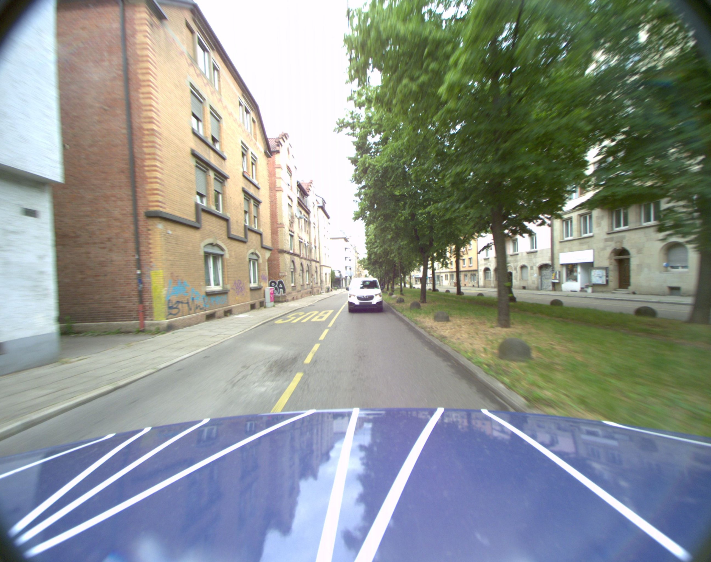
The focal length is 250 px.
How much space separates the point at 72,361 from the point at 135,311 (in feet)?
8.10

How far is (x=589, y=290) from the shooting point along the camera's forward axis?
2003 cm

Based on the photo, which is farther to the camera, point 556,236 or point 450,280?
point 450,280

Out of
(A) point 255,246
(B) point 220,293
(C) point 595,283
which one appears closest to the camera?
(B) point 220,293

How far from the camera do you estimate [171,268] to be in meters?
8.76

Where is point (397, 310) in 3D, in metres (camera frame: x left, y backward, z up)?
(-2.14, -13.03, -1.40)

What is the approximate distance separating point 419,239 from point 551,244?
1725 centimetres

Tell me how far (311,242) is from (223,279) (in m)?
21.7

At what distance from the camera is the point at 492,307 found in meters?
12.7

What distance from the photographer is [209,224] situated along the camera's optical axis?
434 inches

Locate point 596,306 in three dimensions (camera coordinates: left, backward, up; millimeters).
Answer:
(-12949, -13474, -1207)

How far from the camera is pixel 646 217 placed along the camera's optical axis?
16.6m

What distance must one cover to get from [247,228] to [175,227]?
569 centimetres

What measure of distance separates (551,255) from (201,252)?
2877 centimetres

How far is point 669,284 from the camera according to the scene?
1488cm

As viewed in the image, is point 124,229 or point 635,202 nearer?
point 635,202

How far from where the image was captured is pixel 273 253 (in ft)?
71.0

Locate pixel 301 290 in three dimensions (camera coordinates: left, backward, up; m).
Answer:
(5.92, -26.48, -0.74)

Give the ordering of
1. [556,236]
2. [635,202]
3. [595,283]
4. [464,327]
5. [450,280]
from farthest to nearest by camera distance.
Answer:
[450,280] > [556,236] > [595,283] > [464,327] > [635,202]

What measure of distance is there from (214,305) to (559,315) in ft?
45.3

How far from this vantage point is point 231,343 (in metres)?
7.76

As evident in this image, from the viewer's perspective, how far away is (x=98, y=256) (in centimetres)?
825

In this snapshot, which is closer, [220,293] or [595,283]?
[220,293]
